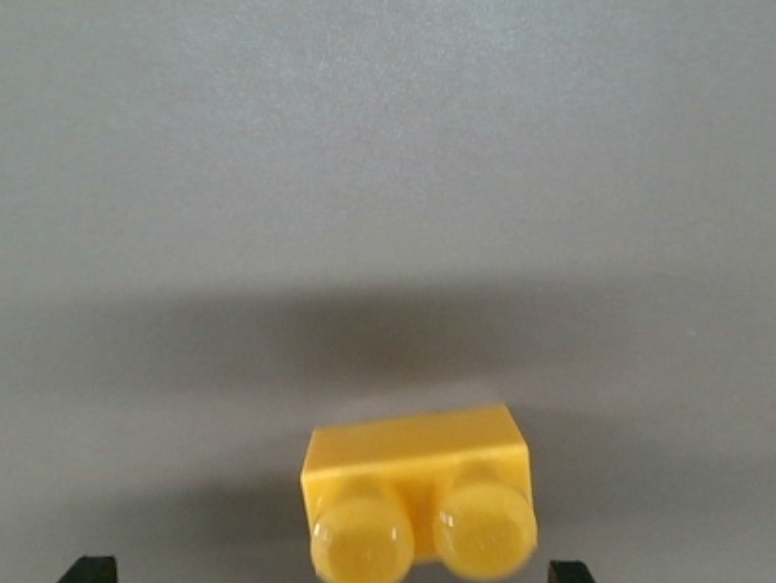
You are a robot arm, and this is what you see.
(1) Where along the depth axis is the block located at (403, 491), counting from the camera, in centimeters? No need to be exact. Use a full sentence.
Solution: The distance from the camera to the block located at (403, 491) comes out to 20 centimeters.
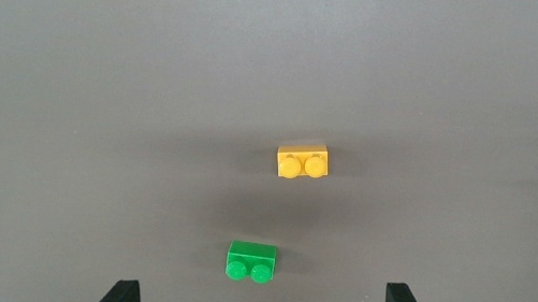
(2) Where along the depth axis is the yellow block located at (299, 161), counting from the camera, in centimeters? No need to be exact. Use a full sentence.
Solution: The distance from the camera to the yellow block located at (299, 161) comes out to 51 centimeters.
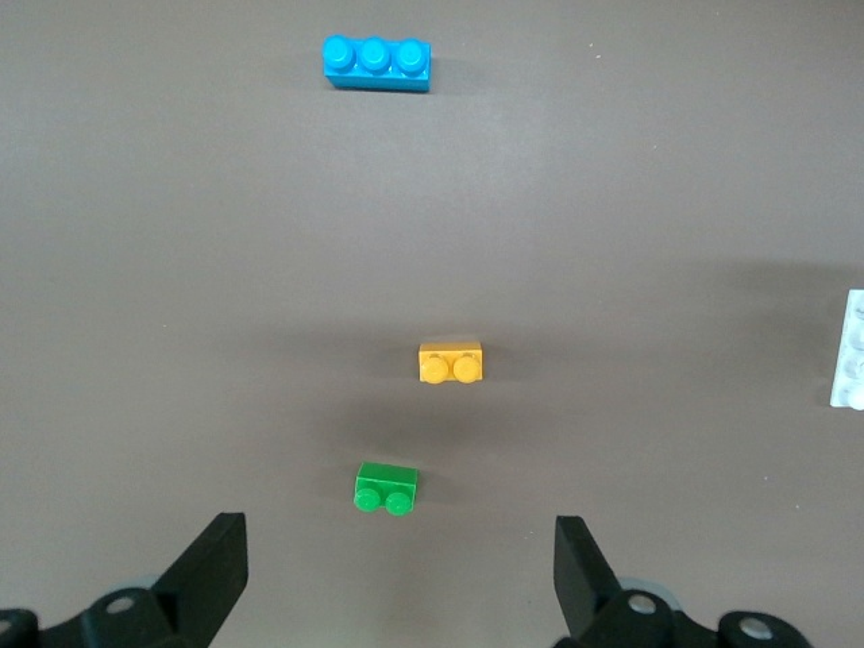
(3) Where along the depth axis is the block located at (373, 64), counting from the camera, in centimeters? No need to be exact. Use a full sentence.
Solution: The distance from the camera to the block located at (373, 64) comes out to 46 centimeters.
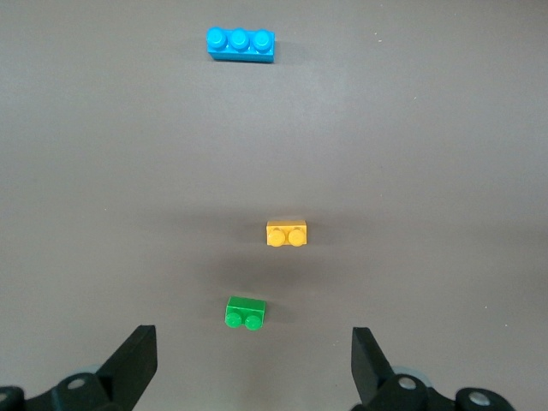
(4) Where along the depth axis is the yellow block located at (282, 233), counting from the camera, in centimeters? No need to be exact. Use a full sentence.
Solution: The distance from the camera to the yellow block located at (282, 233) comes out to 51 centimeters.
